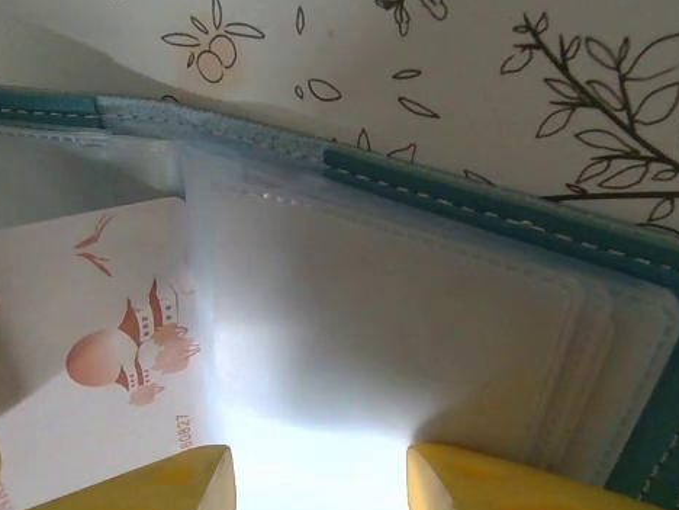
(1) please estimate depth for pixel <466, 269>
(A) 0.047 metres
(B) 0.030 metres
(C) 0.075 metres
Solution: C
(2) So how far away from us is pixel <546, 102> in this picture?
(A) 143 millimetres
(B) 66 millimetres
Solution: B
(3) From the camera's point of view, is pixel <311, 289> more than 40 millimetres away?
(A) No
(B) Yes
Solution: B
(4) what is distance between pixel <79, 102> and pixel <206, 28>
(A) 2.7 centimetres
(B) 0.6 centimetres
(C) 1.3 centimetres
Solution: A
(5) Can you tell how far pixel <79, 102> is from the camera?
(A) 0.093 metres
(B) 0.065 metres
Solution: A
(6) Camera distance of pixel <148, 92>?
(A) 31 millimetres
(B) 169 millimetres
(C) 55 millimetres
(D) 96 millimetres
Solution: D
